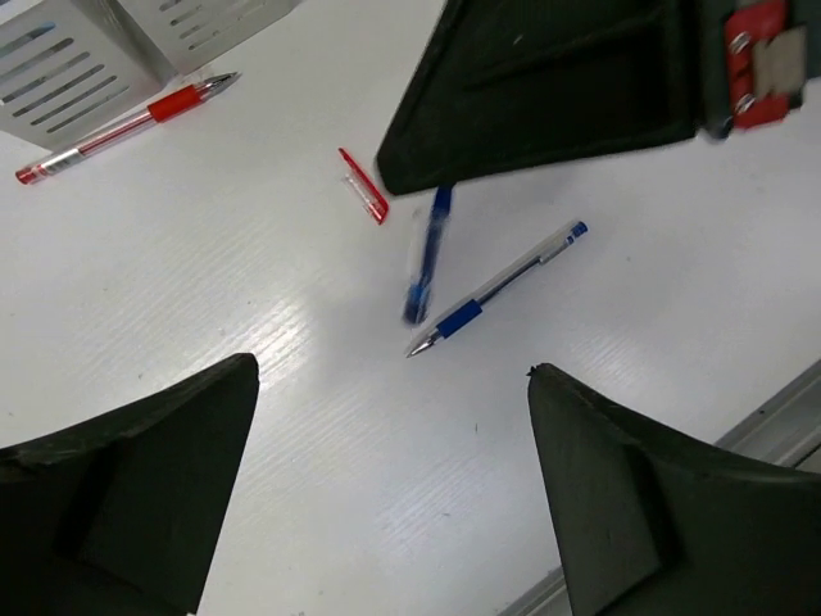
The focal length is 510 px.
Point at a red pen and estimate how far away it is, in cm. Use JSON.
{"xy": [189, 96], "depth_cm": 29.0}
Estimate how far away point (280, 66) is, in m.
0.299
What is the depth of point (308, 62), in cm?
30.0
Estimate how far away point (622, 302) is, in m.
0.323
